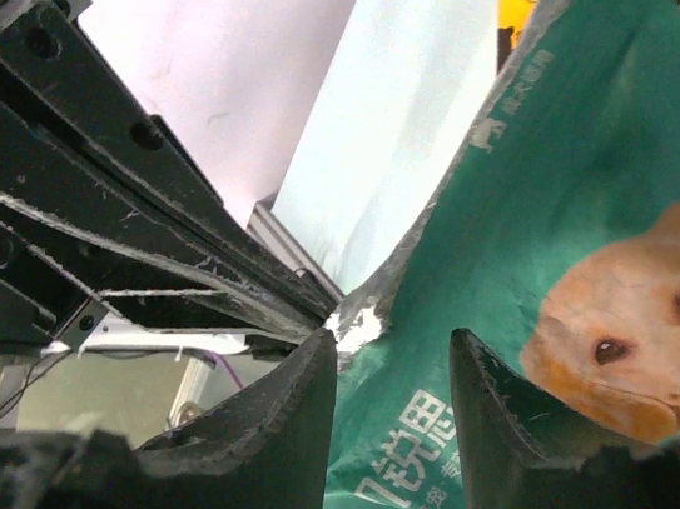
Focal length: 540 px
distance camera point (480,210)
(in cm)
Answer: I'd say 14.2 centimetres.
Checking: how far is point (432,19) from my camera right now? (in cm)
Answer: 66.6 centimetres.
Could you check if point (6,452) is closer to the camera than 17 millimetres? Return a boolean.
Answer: false
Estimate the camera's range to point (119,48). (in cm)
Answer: Roughly 73.7 centimetres from the viewpoint.
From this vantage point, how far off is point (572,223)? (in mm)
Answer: I'd estimate 152 millimetres.
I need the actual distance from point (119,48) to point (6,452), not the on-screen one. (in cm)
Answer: Roughly 80.0 centimetres.
